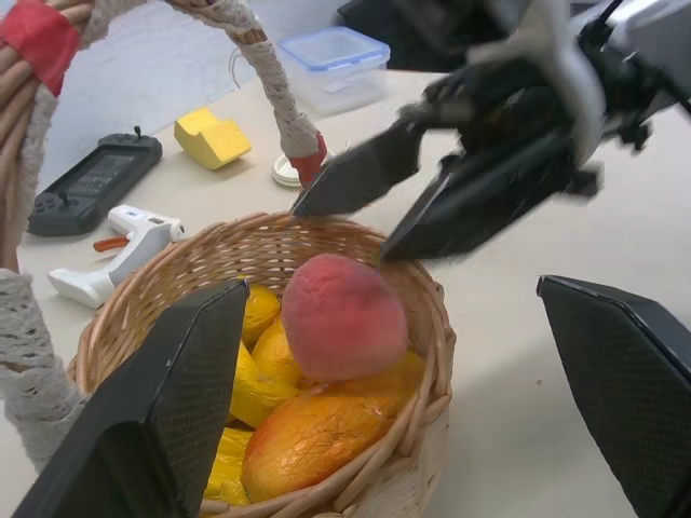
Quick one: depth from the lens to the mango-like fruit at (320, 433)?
Around 18.0 cm.

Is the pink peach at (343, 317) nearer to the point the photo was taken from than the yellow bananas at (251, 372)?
Yes.

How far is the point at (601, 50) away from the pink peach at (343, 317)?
Around 15.2 cm.

